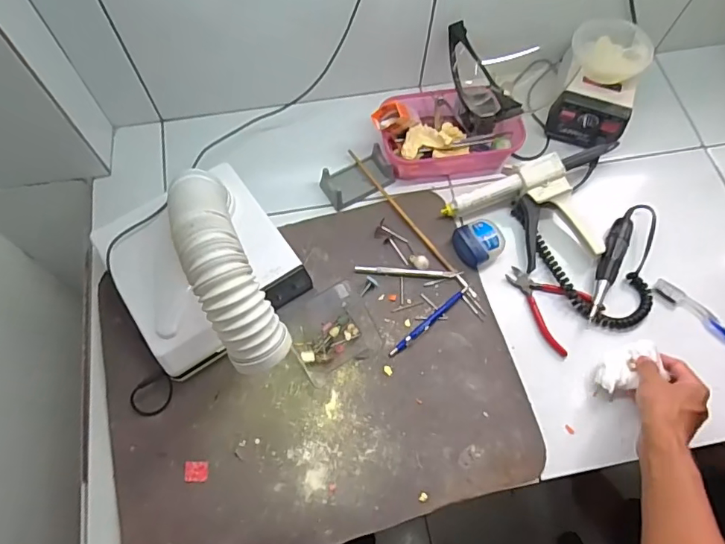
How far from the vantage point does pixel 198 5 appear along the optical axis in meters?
0.664

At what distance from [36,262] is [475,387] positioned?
2.358 feet

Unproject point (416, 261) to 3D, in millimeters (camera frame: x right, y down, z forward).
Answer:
(71, -13, 657)

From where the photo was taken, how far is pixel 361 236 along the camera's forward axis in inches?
26.89

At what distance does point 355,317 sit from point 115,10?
466 millimetres

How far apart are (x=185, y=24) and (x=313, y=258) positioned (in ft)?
1.174

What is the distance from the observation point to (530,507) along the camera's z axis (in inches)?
48.59

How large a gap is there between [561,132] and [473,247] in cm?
24.5

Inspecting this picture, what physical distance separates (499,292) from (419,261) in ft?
0.369

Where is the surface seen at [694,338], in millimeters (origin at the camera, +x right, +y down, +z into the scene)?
(418, 84, 625)

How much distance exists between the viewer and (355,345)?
24.24 inches

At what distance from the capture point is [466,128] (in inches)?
27.93

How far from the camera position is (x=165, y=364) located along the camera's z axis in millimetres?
555

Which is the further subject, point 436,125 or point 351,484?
point 436,125

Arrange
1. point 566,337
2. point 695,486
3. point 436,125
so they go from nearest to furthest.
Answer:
point 695,486, point 566,337, point 436,125

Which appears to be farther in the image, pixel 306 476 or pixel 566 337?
pixel 566 337

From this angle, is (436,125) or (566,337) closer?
(566,337)

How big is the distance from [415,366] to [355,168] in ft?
0.963

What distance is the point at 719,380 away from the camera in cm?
61.1

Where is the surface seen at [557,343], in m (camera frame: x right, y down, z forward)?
(0.246, 0.091, 0.626)

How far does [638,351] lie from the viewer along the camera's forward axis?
0.603m

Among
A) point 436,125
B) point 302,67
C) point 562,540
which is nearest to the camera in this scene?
point 436,125

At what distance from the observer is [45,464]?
0.818 metres
